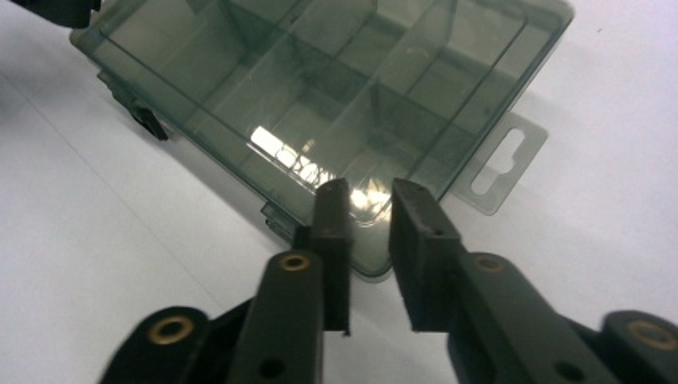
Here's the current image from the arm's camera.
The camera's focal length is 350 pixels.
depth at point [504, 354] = 5 centimeters
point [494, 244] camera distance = 16 centimeters
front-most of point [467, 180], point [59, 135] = point [467, 180]
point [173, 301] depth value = 17 centimeters
